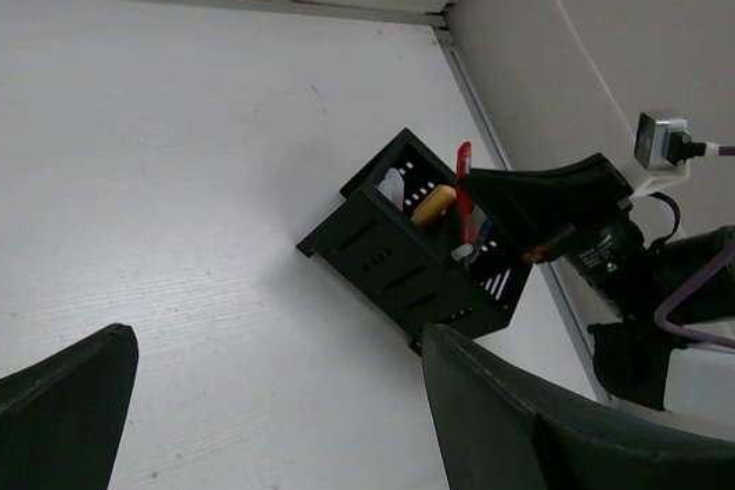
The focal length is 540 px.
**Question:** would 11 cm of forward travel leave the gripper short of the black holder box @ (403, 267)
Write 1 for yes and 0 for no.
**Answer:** 1

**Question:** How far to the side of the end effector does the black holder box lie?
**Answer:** Right by 10.6 cm.

